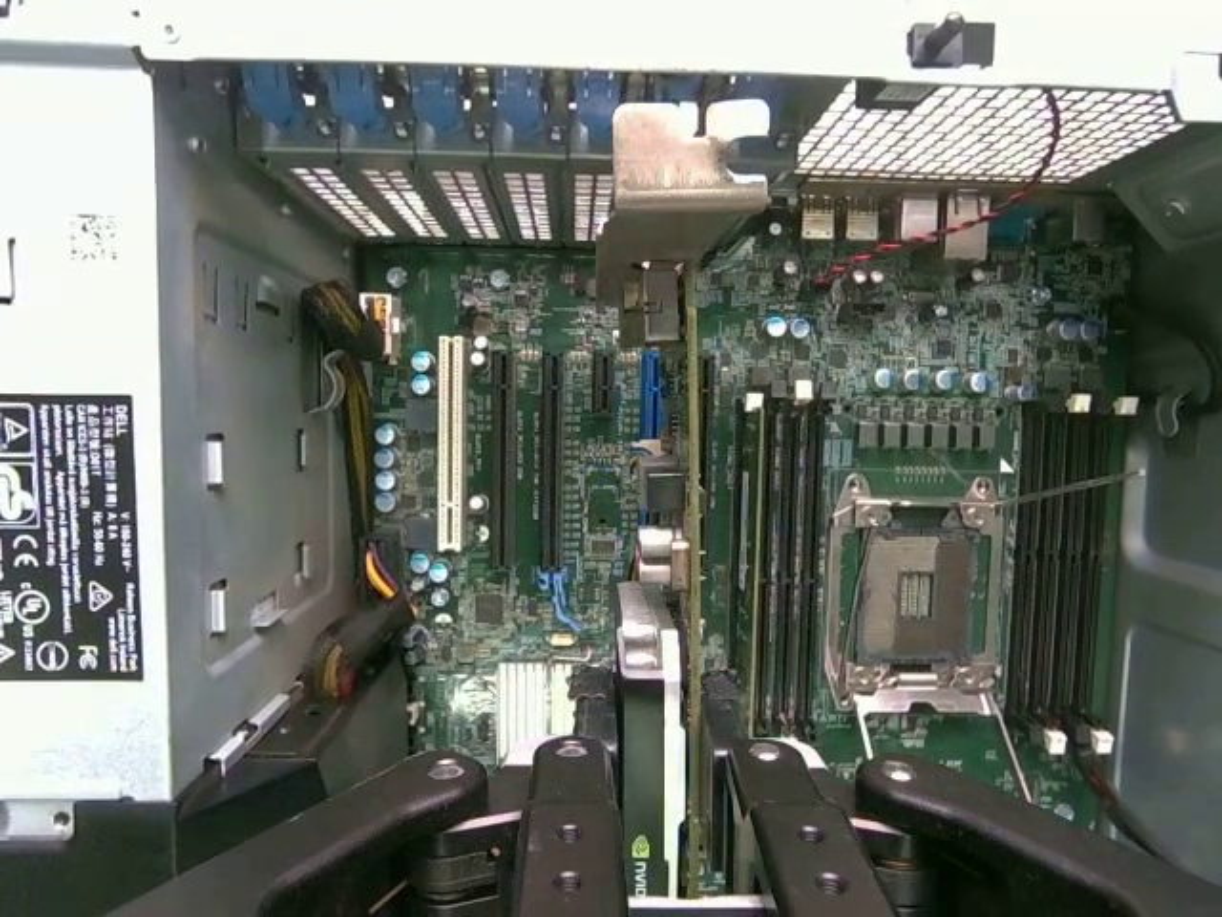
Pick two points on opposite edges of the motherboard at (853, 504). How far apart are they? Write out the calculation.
Physical size ≈ 32.0 cm
Edges: (377, 465), (1115, 527)
Size in the image = √((1115 - 377)² + (527 - 465)²) = 741 px
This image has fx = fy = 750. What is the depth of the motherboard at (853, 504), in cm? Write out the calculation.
Depth = focal length × physical size / size in the image = 750 × 32.0 / 741 = 32.4 cm
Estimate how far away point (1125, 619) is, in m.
0.33
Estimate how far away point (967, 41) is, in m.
0.16
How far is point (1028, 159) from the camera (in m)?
0.25
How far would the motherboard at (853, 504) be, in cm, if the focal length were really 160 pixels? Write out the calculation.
Depth = focal length × physical size / size in the image = 160 × 32.0 / 741 = 6.9 cm
